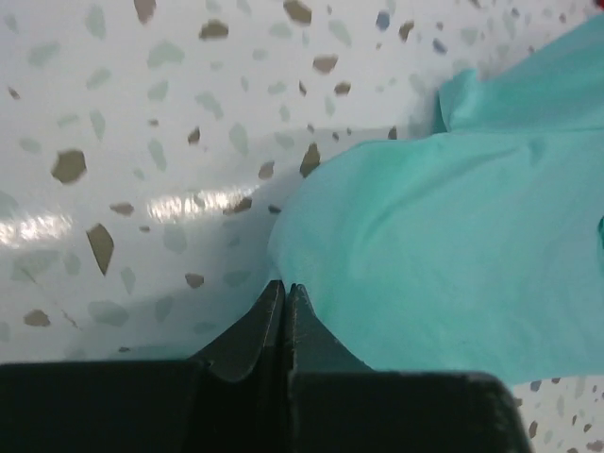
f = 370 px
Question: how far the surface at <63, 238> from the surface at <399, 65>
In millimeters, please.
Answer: Approximately 255 mm.

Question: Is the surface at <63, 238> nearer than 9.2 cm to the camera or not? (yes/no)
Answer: No.

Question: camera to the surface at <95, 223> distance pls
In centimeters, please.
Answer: Roughly 19.5 cm.

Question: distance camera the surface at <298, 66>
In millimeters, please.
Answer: Looks like 247 mm.

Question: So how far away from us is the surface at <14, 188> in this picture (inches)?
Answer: It's 7.1 in away.

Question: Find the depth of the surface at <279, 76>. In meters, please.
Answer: The camera is 0.241 m from the surface at <279, 76>.

